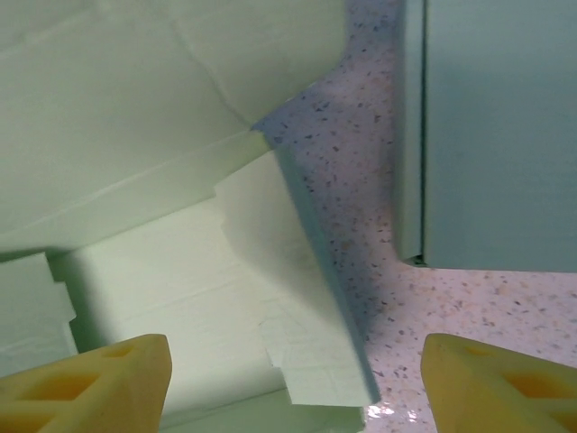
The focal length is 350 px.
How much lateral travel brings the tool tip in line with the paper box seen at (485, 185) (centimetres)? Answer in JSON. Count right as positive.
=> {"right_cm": 6.4}
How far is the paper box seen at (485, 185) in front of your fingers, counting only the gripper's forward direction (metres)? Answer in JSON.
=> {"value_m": 0.042}
